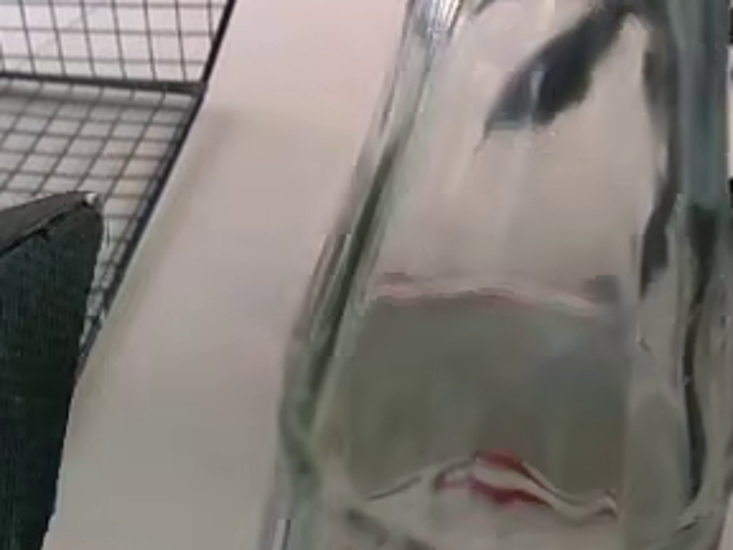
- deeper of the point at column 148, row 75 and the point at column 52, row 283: the point at column 148, row 75
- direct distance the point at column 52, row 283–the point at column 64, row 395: 10 millimeters
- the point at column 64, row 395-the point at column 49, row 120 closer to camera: the point at column 64, row 395
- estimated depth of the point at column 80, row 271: 95 millimeters
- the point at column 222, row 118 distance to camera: 379 millimeters
